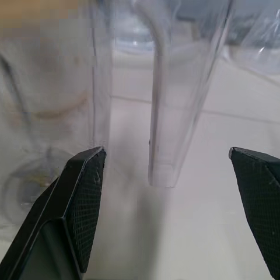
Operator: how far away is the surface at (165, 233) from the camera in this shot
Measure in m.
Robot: About 0.192 metres.
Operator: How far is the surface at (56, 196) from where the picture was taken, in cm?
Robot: About 6.2 centimetres.
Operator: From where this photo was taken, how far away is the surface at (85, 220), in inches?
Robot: About 2.8 inches.
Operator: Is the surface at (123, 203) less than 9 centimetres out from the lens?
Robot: No.
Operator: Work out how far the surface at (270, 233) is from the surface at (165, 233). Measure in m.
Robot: About 0.132 metres.
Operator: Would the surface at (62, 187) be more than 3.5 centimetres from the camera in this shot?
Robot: Yes.
